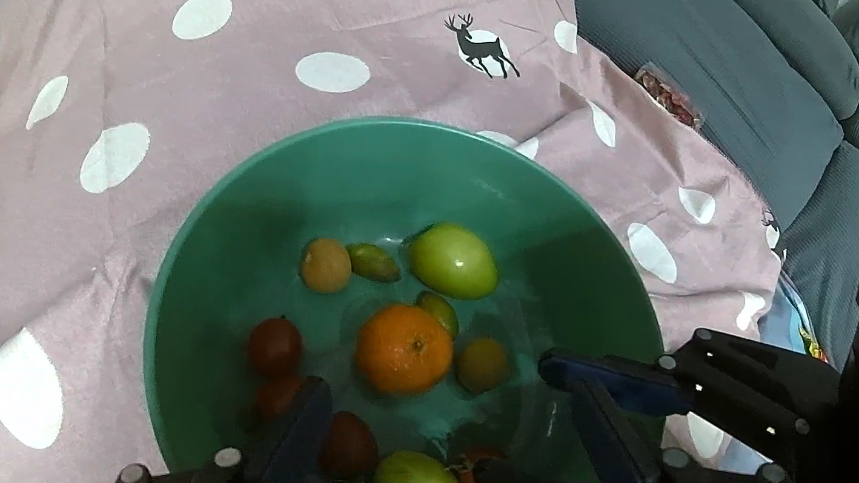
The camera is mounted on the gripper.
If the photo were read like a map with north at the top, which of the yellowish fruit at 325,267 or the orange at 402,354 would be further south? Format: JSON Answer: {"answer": "the orange"}
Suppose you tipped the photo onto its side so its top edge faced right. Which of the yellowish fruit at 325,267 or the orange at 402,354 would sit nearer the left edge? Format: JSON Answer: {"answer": "the orange"}
